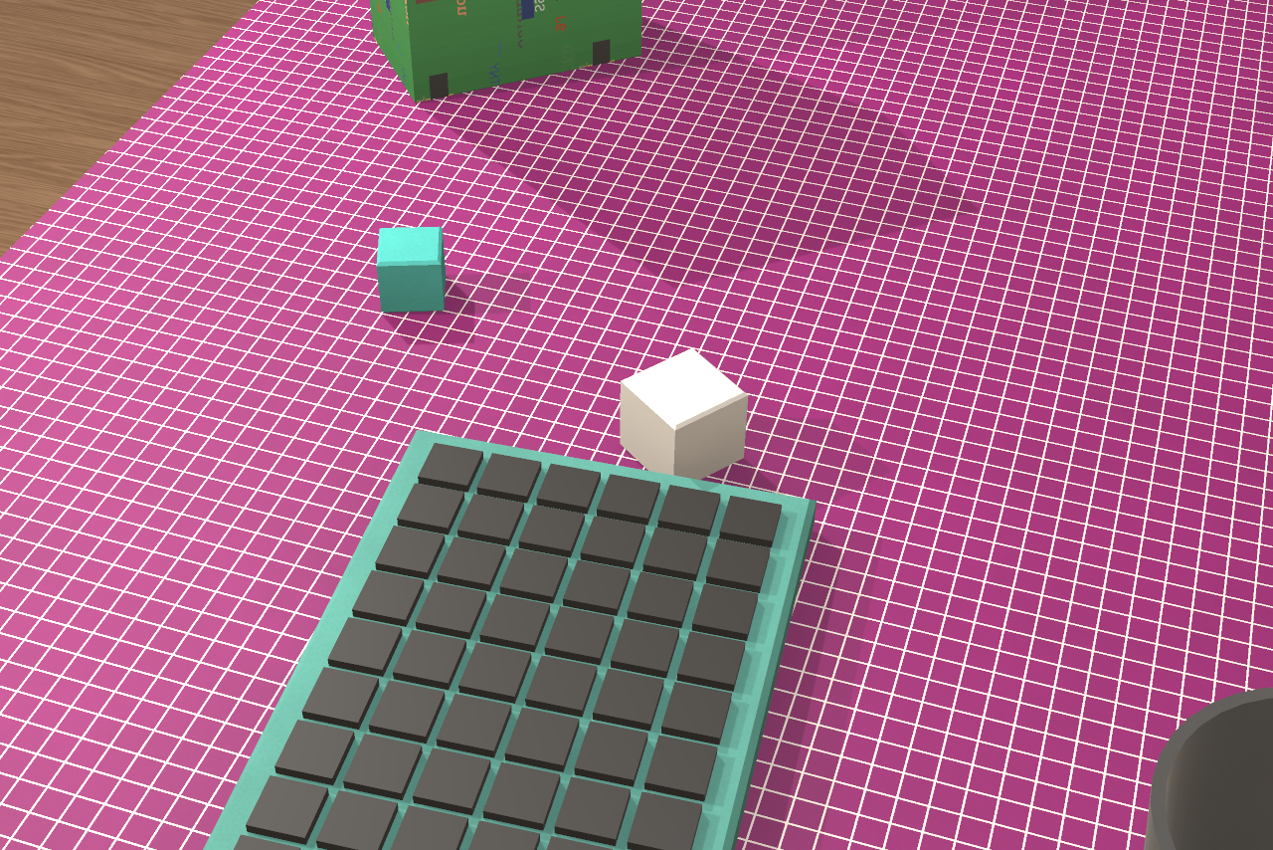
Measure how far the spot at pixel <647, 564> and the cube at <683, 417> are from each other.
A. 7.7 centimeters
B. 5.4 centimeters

B

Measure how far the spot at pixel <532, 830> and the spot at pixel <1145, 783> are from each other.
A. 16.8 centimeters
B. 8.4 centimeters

A

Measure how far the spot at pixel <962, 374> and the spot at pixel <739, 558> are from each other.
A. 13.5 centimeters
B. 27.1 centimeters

A

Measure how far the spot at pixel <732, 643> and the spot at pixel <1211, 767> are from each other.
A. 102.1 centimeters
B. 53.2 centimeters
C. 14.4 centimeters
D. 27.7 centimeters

C

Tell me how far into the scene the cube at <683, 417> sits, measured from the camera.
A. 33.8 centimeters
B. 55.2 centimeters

B

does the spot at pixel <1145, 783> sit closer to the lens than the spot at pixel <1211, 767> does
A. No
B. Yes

A

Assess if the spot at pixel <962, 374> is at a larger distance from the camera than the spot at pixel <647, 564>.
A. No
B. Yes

B

